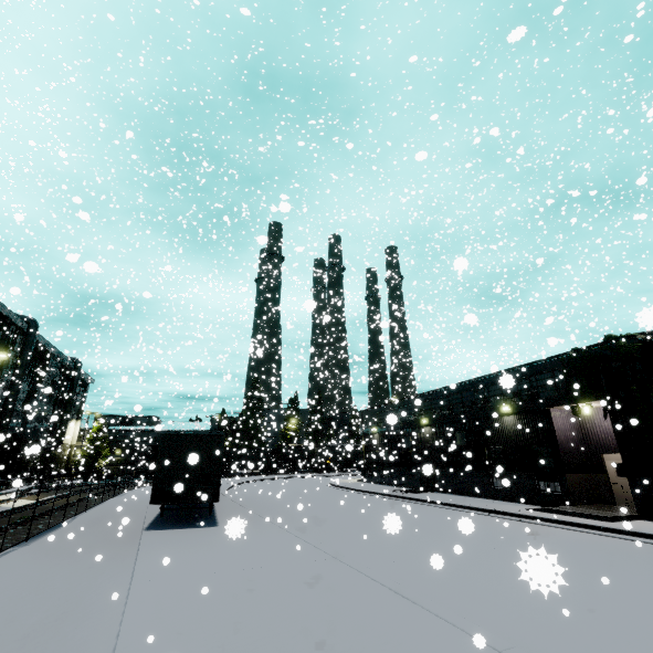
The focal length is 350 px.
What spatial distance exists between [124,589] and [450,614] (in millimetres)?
7855

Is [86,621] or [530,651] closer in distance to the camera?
[530,651]

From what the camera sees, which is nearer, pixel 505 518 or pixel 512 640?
pixel 512 640

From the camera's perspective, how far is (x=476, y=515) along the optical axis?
18.8 meters

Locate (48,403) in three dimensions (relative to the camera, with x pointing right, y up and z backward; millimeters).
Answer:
(-36646, -10327, -46428)

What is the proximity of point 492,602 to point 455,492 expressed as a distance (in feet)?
69.2

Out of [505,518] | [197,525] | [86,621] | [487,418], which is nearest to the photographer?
[86,621]

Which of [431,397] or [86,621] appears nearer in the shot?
[86,621]

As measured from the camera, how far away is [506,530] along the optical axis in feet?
48.7

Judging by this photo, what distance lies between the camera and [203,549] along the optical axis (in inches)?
428

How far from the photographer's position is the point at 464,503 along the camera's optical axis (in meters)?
21.6

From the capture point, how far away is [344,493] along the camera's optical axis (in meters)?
30.9

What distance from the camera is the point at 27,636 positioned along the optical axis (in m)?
6.39

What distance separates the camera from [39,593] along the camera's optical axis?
8039 mm

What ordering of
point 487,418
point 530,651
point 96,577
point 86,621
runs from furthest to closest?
point 487,418
point 96,577
point 86,621
point 530,651

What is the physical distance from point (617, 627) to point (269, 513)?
16.7 meters

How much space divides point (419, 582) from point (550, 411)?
15.6m

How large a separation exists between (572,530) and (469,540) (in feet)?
17.2

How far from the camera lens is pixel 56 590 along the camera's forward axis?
27.6 feet

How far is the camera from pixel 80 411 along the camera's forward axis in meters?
58.9

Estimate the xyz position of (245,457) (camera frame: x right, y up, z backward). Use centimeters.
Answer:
(-1413, -2321, -6220)

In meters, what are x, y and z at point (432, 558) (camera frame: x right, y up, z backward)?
(1.43, -3.15, -4.85)

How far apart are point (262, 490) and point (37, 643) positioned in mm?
28518
